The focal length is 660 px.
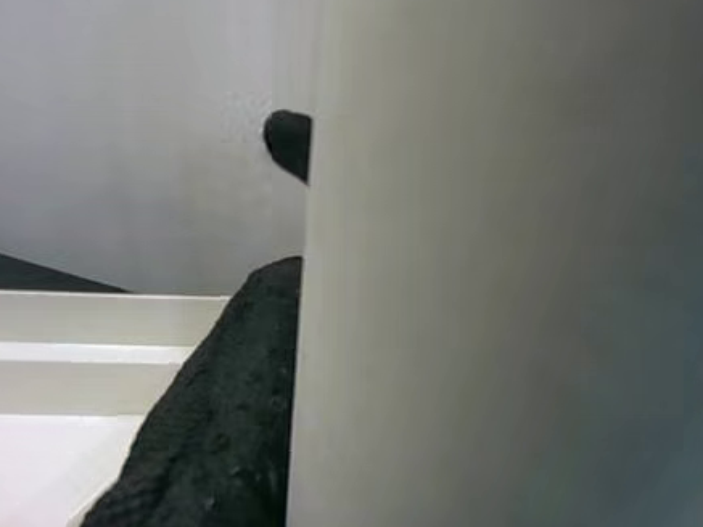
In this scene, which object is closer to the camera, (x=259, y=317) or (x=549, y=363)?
(x=549, y=363)

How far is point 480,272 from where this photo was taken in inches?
1.97

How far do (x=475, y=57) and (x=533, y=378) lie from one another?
2.6 cm

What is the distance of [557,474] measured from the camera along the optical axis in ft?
0.185

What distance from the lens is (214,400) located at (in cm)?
6.5

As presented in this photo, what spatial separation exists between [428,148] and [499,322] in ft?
0.048

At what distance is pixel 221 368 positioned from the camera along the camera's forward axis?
68mm

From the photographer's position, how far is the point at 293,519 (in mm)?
63

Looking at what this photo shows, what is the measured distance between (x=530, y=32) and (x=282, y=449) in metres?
0.043

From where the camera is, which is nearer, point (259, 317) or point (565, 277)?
point (565, 277)

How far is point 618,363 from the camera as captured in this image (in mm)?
51

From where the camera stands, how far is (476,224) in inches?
1.91

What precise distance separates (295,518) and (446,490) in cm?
1.5

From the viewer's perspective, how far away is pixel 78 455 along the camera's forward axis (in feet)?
0.867

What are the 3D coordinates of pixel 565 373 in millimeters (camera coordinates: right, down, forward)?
(17, 9, 52)

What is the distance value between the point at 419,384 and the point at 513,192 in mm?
19

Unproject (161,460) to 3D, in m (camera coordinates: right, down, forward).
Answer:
(-0.017, 0.018, 0.062)

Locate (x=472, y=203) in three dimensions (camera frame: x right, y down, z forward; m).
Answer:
(0.009, -0.004, 0.048)

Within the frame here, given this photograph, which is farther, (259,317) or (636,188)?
(259,317)

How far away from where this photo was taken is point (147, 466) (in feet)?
0.202
